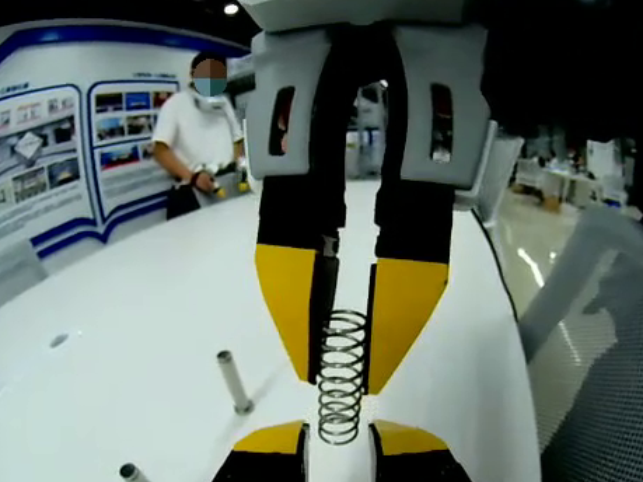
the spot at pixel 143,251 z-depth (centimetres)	74.1
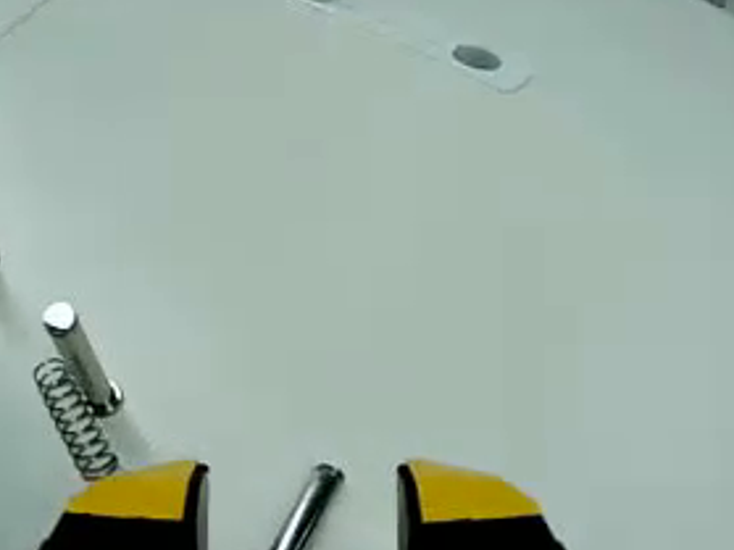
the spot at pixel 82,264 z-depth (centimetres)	24.5
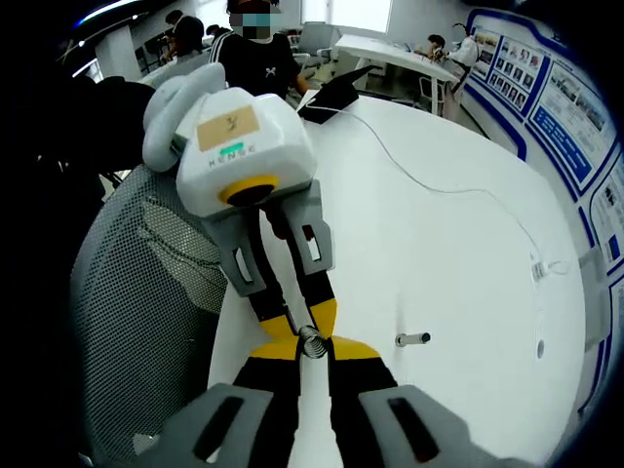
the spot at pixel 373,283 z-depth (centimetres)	24.8
